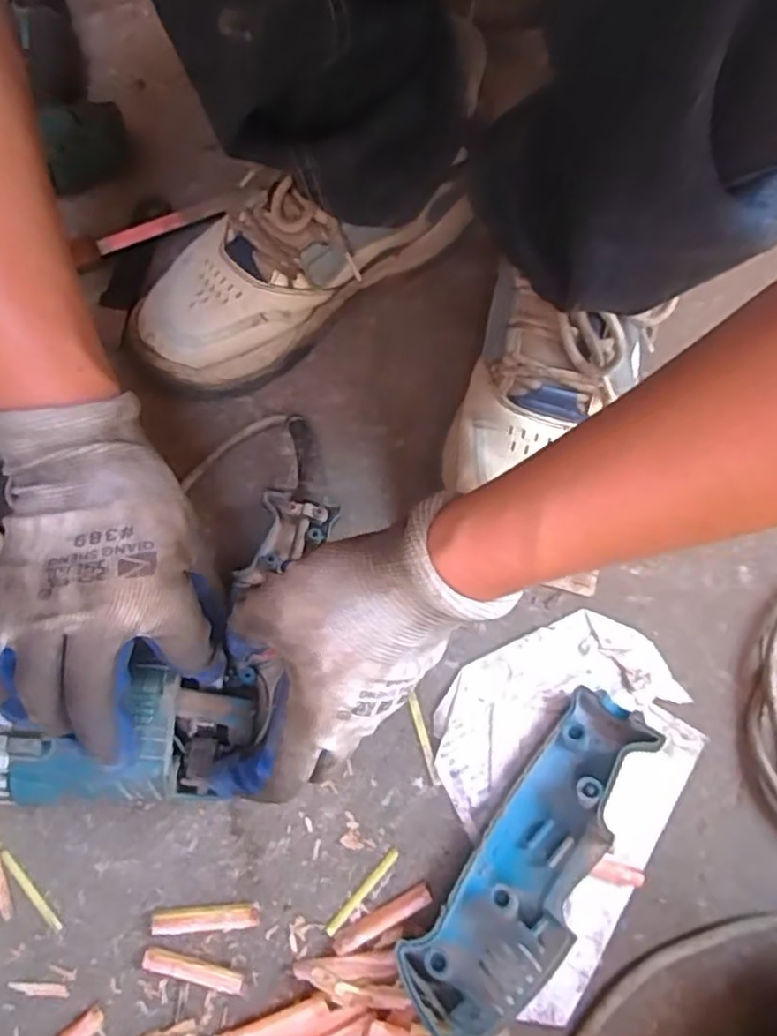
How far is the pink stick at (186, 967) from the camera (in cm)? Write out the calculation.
Opposite edges: (142, 956), (244, 985)
Actual size ≈ 5.3 cm
Apparent size = √((244 - 142)² + (985 - 956)²) = 106 px
Focal length ≈ 680 px
Distance = focal length × actual size / apparent size = 680 × 5.3 / 106 = 34.0 cm
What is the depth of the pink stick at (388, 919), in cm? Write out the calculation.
Opposite edges: (332, 950), (429, 890)
Actual size ≈ 5.8 cm
Apparent size = √((429 - 332)² + (950 - 890)²) = 114 px
Distance = focal length × actual size / apparent size = 680 × 5.8 / 114 = 34.6 cm
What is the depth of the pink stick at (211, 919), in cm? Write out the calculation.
Opposite edges: (150, 923), (259, 915)
Actual size ≈ 5.6 cm
Apparent size = √((259 - 150)² + (923 - 915)²) = 109 px
Distance = focal length × actual size / apparent size = 680 × 5.6 / 109 = 34.9 cm
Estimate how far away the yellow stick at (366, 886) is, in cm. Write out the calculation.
Opposite edges: (398, 850), (327, 935)
Actual size ≈ 5.7 cm
Apparent size = √((398 - 327)² + (935 - 850)²) = 111 px
Distance = focal length × actual size / apparent size = 680 × 5.7 / 111 = 34.9 cm
